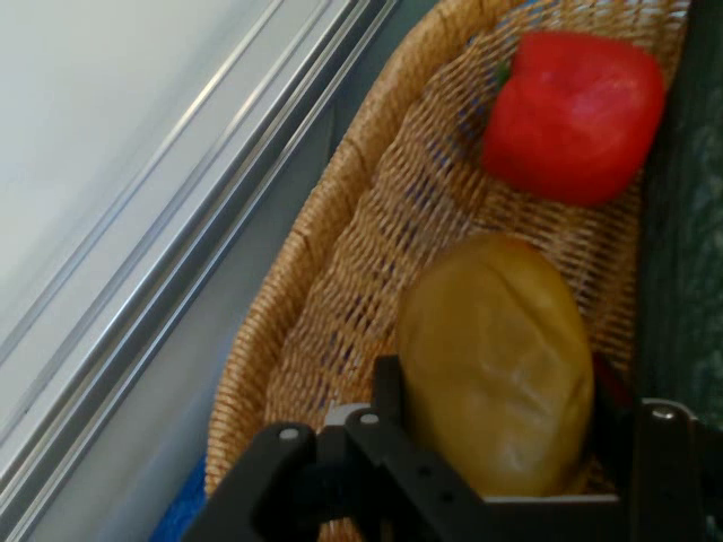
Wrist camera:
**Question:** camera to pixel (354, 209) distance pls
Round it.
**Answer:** approx. 29 cm

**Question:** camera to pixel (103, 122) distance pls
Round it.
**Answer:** approx. 40 cm

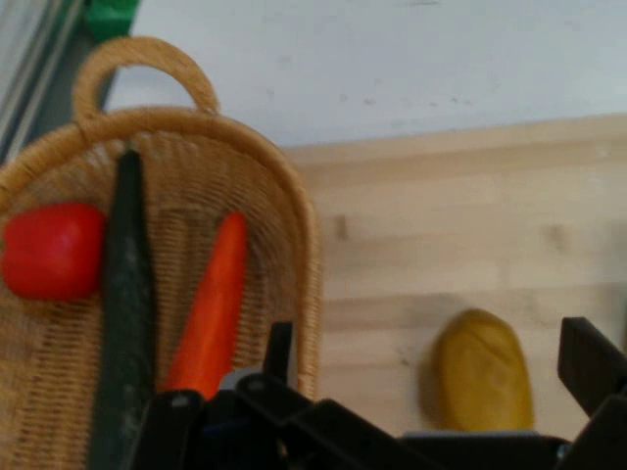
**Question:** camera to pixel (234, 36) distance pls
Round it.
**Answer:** approx. 58 cm

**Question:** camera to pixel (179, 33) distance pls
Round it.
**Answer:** approx. 59 cm

